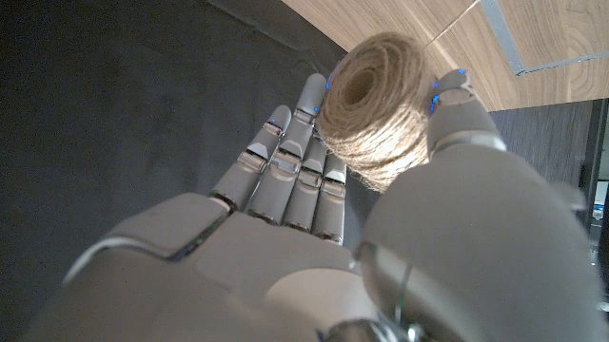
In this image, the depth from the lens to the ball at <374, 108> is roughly 10 cm.
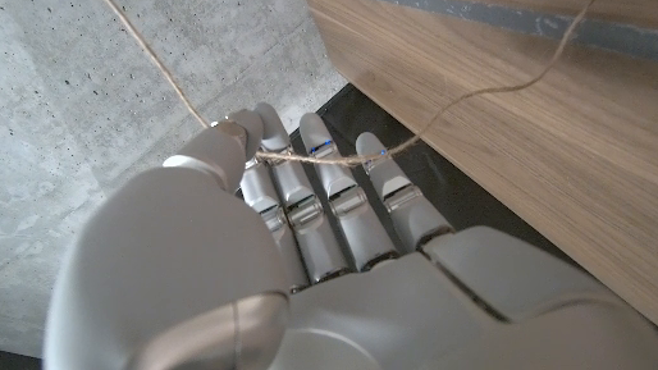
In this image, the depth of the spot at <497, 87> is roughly 34 cm.
